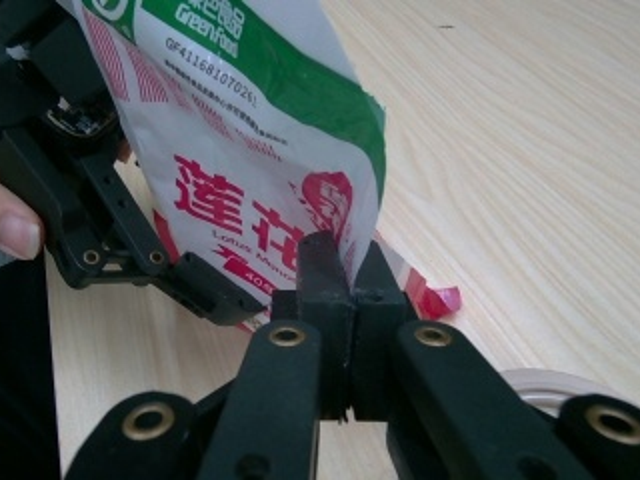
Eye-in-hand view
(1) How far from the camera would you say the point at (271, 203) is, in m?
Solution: It's about 0.106 m away.
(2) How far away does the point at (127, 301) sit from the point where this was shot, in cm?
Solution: Somewhere near 23.7 cm.
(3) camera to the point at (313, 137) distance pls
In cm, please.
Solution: It's about 8.5 cm away.
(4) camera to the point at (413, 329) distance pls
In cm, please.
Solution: Maybe 7.5 cm.
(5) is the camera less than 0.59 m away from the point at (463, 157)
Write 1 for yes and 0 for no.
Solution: 1
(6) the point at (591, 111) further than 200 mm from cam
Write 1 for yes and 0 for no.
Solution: 1
